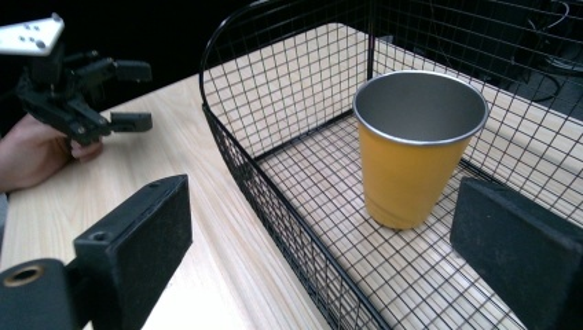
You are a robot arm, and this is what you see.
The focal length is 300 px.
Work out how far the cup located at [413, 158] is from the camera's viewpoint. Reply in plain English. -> It's roughly 18.5 centimeters from the lens.
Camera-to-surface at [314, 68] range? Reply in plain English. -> Estimated at 49.2 centimeters.
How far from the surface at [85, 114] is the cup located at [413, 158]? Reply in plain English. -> Just about 32.2 centimeters.
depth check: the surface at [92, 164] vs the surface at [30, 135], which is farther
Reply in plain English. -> The surface at [92, 164] is further away.
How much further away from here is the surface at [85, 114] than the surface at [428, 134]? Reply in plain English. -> Estimated 5.7 centimeters.
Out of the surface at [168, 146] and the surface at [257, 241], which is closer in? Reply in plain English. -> Pretty sure it's the surface at [257, 241].
